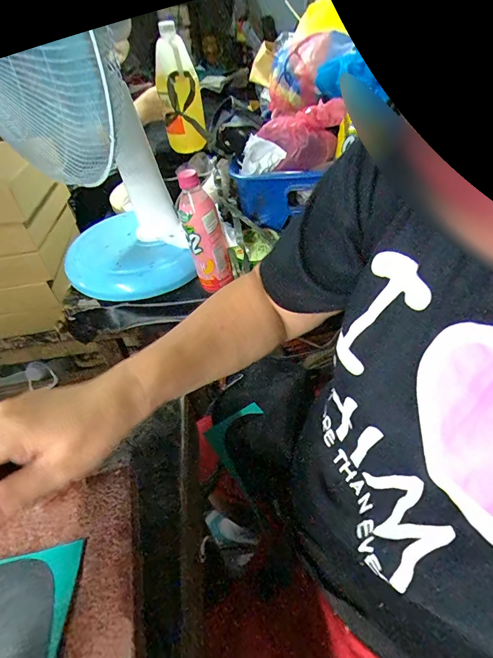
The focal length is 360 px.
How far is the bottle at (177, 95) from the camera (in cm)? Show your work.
Edge pixels: (162, 20), (194, 154)
True size ≈ 28.5 cm
Apparent size = √((194 − 162)² + (154 − 20)²) = 138 px
Depth = focal length × true size / apparent size = 360 × 28.5 / 138 = 74.3 cm
